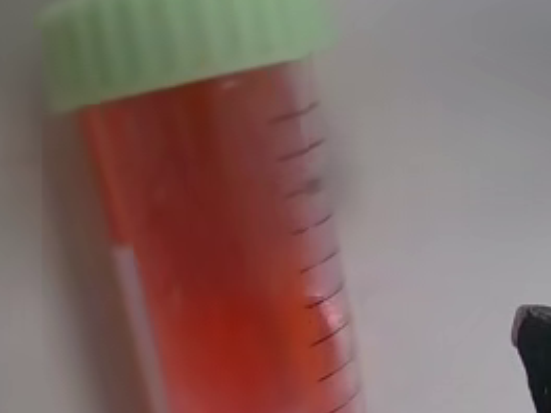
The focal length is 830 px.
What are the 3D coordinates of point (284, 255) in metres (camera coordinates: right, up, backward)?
(0.001, -0.006, -0.103)

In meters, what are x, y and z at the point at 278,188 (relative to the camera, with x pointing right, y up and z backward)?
(0.000, 0.002, -0.102)

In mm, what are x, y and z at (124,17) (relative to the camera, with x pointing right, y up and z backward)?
(-17, 21, -92)

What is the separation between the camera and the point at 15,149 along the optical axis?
10.8cm

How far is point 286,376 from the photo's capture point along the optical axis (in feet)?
0.347

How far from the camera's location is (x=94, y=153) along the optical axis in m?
0.108

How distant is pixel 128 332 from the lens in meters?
0.116

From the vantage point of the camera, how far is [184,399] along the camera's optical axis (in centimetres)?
10.7

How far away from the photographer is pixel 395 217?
130mm

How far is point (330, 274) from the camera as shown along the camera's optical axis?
125 mm

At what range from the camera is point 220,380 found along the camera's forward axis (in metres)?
0.105

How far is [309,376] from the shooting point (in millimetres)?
107
